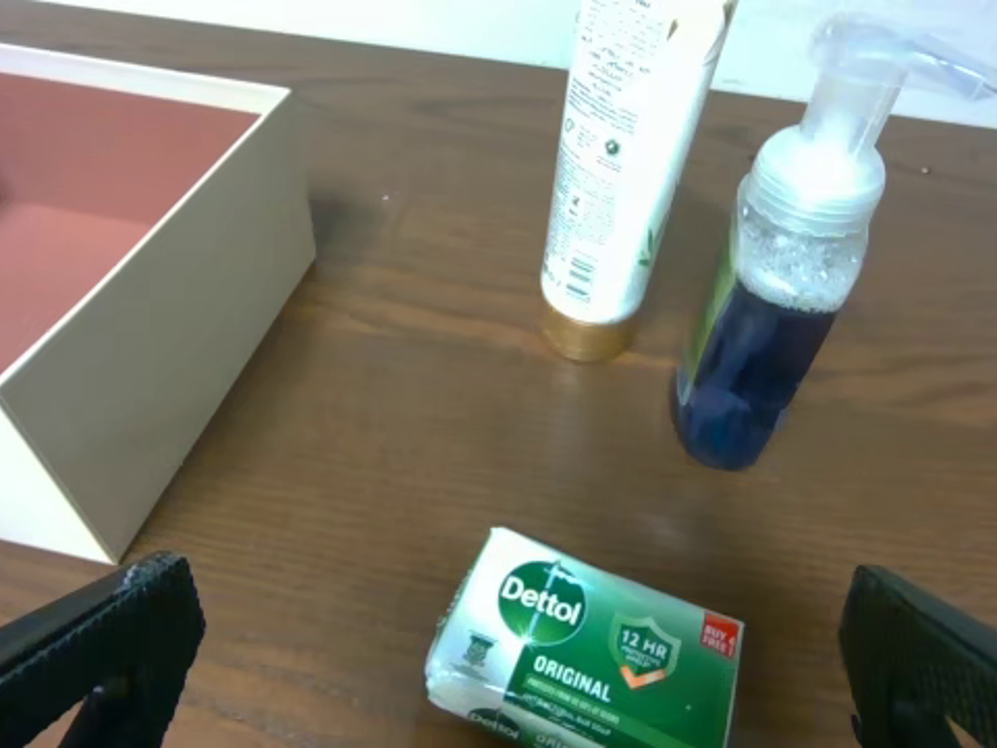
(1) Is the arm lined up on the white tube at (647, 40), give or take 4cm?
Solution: no
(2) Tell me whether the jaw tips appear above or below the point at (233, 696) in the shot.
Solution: above
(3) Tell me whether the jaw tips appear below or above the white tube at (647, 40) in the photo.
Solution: below
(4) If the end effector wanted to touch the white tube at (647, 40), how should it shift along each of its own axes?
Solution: right 4.5cm, up 7.8cm, forward 17.6cm
